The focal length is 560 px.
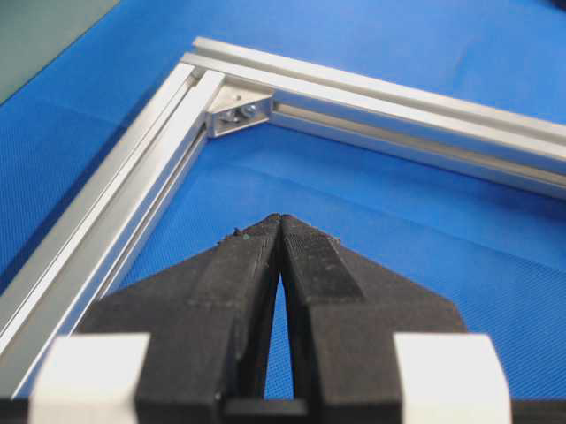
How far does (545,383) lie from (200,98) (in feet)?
0.700

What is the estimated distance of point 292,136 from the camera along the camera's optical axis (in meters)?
0.324

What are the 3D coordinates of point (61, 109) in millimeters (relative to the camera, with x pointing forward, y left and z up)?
(329, 124, 58)

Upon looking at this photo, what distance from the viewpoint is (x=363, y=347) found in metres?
0.068

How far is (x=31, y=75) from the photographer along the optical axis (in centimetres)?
35.0

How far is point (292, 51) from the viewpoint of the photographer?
0.381 metres

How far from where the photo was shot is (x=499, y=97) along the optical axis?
362 millimetres

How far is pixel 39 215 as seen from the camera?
27.6cm

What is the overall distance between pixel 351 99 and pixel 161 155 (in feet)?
0.350

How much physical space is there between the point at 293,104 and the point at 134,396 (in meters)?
0.268

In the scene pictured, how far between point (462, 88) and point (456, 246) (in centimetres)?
13.5

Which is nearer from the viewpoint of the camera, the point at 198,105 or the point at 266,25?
the point at 198,105

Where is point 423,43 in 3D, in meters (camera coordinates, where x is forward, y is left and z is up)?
(0.398, -0.106, 0.117)

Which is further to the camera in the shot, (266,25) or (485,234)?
(266,25)

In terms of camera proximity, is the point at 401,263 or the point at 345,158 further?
the point at 345,158

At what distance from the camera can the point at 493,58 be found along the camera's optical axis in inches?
15.40

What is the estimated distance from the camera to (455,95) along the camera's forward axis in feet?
1.181

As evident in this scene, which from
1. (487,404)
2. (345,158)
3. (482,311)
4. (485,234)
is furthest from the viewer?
(345,158)

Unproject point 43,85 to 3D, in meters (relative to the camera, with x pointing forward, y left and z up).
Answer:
(0.342, 0.140, 0.075)

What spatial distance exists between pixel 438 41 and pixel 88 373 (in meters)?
0.389

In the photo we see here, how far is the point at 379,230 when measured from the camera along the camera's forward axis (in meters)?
0.282

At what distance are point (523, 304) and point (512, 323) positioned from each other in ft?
0.044

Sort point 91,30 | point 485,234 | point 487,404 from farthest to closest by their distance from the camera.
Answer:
point 91,30, point 485,234, point 487,404
